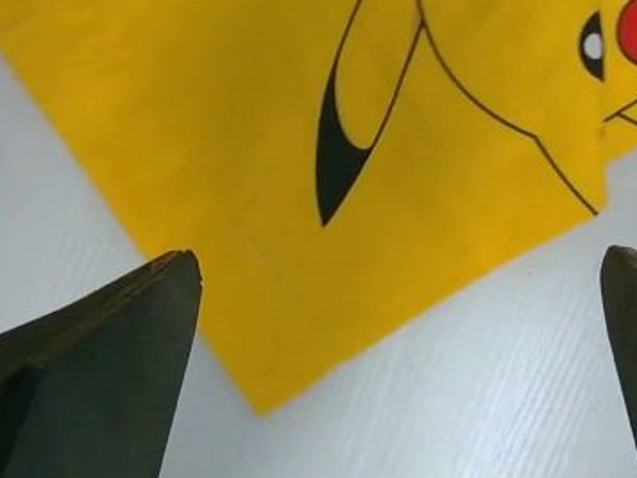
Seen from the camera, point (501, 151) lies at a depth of 12 inches.
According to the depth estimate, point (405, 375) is 13 inches from the camera.
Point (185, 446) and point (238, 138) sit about 5 inches from each other.
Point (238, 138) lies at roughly 12 inches from the camera.
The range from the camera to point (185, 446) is 13 inches.
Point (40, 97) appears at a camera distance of 12 inches.
